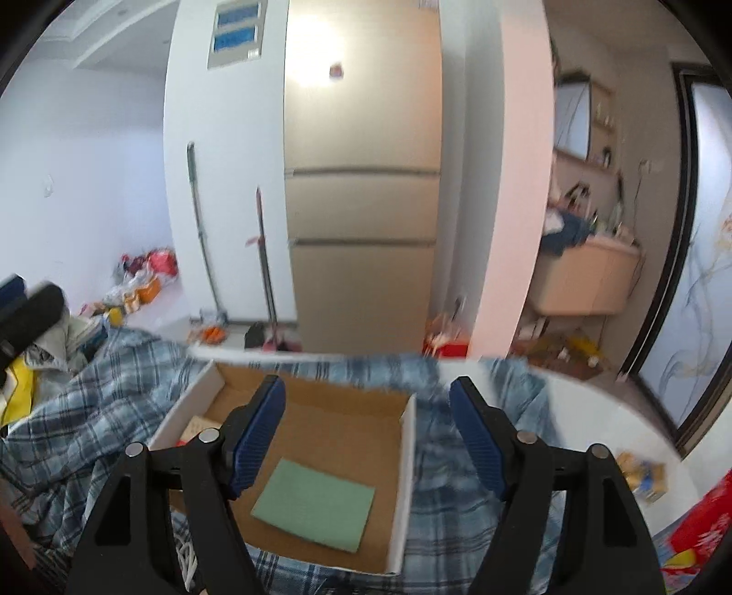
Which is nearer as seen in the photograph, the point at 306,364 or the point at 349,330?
the point at 306,364

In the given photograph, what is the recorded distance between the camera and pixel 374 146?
799mm

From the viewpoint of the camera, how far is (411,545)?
0.171 m

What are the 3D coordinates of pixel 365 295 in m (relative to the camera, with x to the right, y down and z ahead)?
(0.003, -0.038, 1.055)

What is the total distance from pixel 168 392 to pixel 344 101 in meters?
0.899

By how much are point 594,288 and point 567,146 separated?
3.133ft

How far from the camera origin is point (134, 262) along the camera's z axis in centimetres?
213.5

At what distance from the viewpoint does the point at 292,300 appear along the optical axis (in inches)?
64.98

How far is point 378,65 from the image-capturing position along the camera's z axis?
0.658 m

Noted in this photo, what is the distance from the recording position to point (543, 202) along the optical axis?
927 mm

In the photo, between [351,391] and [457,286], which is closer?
[351,391]

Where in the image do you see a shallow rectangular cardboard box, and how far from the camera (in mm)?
[407,462], 213 mm

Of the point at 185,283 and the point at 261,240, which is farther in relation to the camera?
the point at 185,283

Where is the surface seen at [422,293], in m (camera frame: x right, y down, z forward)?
(0.218, -0.047, 1.046)

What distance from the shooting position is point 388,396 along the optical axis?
285 millimetres

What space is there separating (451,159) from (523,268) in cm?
67.3

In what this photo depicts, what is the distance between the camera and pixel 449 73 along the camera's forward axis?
103.3 cm

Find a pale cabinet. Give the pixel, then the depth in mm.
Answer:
(590, 279), 1065 mm

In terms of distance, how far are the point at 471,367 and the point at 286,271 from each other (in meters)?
1.356
